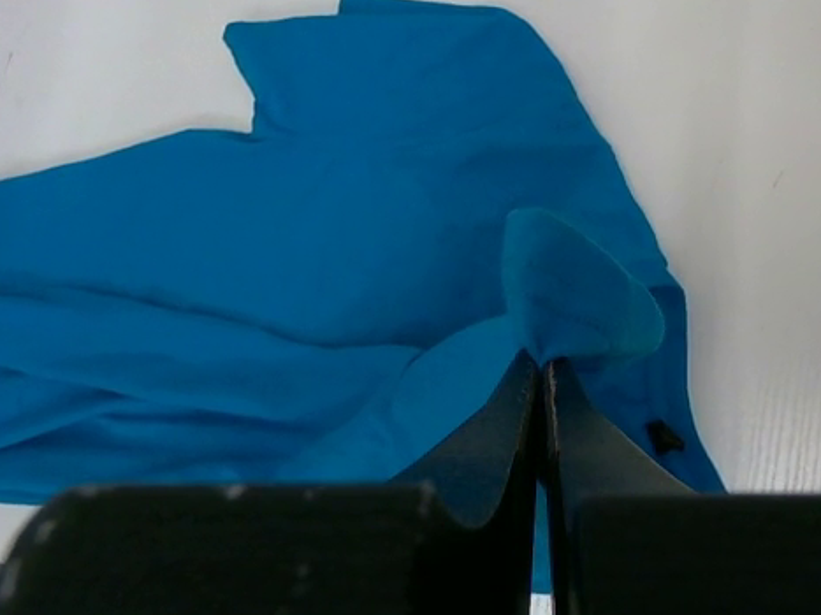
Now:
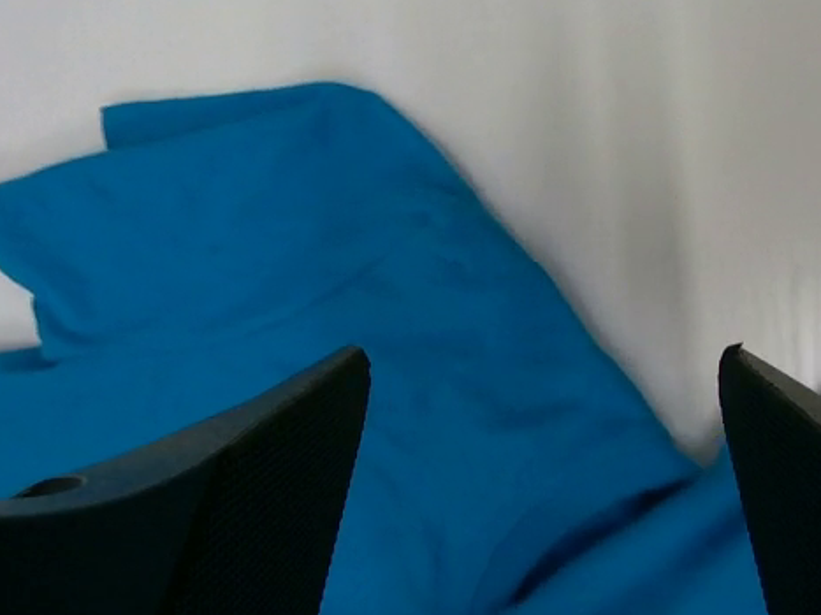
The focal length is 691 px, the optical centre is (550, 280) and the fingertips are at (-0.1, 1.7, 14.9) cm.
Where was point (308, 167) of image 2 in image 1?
[474, 56]
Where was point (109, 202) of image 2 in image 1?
[332, 46]
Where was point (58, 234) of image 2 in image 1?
[291, 59]
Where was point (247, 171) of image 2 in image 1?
[432, 48]
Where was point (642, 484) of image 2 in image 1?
[649, 282]
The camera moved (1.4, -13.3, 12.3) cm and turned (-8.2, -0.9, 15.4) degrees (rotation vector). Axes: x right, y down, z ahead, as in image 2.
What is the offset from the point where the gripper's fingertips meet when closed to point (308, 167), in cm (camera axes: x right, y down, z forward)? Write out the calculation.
In image 1: (474, 56)
Lens distortion: small
Without the rotation = (474, 56) rotated by (8.2, 0.9, -15.4) degrees = (407, -28)
Parallax in y = -28 − 167 = -195 px
Pixels from centre = -28 − 280 = -308 px
Depth = (focal length × move down − pixels from centre × move ahead) / parallax = (691 × (-13.3) − (-308) × 12.3) / (-195) = (-9190.3 − (-3788.4)) / (-195) = -5401.9 / (-195) = 27.7 cm
Right of the camera = (x − centre x) × depth / focal length = (308 − 550) × 27.7 / 691 = -9.7 cm
Down from the camera = (y − centre y) × depth / focal length = (167 − 280) × 27.7 / 691 = -4.5 cm
Offset = (right, down, depth) − fingertips = (-9.7, -4.5, 27.7) − (-0.1, 1.7, 14.9) = (-9.6, -6.2, 12.8) cm
Between the fingers? no
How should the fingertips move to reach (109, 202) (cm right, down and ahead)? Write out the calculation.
In image 1: (332, 46)
Lens distortion: small
Without the rotation = (332, 46) rotated by (8.2, 0.9, -15.4) degrees = (262, 3)
Parallax in y = 3 − 202 = -199 px
Pixels from centre = 3 − 280 = -277 px
Depth = (focal length × move down − pixels from centre × move ahead) / parallax = (691 × (-13.3) − (-277) × 12.3) / (-199) = (-9190.3 − (-3407.1)) / (-199) = -5783.2 / (-199) = 29.1 cm
Right of the camera ≈ -18.9 cm
Down from the camera ≈ -3.3 cm
Offset = (right, down, depth) − fingertips = (-18.9, -3.3, 29.1) − (-0.1, 1.7, 14.9) = (-18.8, -5.0, 14.2) cm
Between the fingers? no
